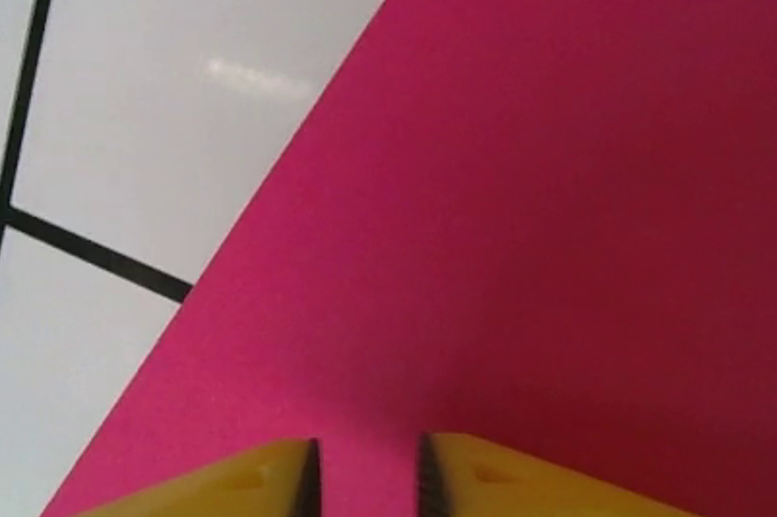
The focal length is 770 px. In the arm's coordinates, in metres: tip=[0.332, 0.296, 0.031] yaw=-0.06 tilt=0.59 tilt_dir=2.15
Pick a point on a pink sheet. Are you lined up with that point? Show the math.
Pink sheet: pixel (619, 210)
Spot straight below the gripper: (420, 428)
Error right in the image: about 0.028 m
Error up in the image: about 0.032 m
Image right, in the arm's axes = (cos(yaw), sin(yaw)) = (cos(-0.06), sin(-0.06)) = (0.998, -0.060)
Image up, in the arm's axes = (-sin(yaw), cos(yaw)) = (0.060, 0.998)
Move = error right * image right + error up * image up = 0.028 * (0.998, -0.060) + 0.032 * (0.060, 0.998) = (0.030, 0.030) m
New position = tip + move = (0.332, 0.296) + (0.030, 0.030) = (0.362, 0.326) m
Distance to move = sqrt(0.030^2 + 0.030^2) = 0.042 m
Lined up (within 0.02 m)? 0.042 >= 0.02, so no
